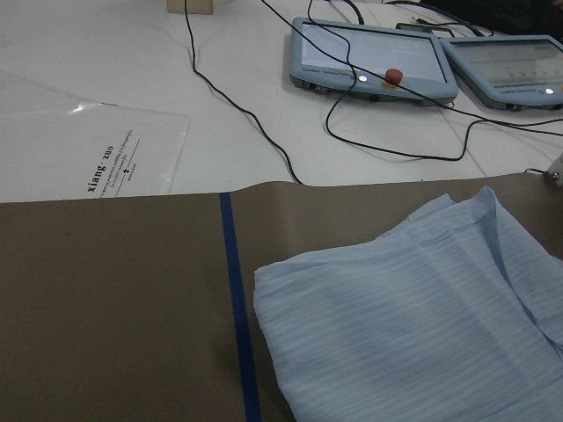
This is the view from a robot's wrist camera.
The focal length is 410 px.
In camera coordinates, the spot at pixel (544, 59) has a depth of 840 mm.
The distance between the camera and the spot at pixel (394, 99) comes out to 716 mm.
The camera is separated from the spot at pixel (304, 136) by 631 mm.
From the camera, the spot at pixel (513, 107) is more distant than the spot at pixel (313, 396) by 471 mm.
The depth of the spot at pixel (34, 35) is 725 mm.
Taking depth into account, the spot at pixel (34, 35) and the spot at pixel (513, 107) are 867 mm apart.
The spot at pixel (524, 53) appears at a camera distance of 848 mm.
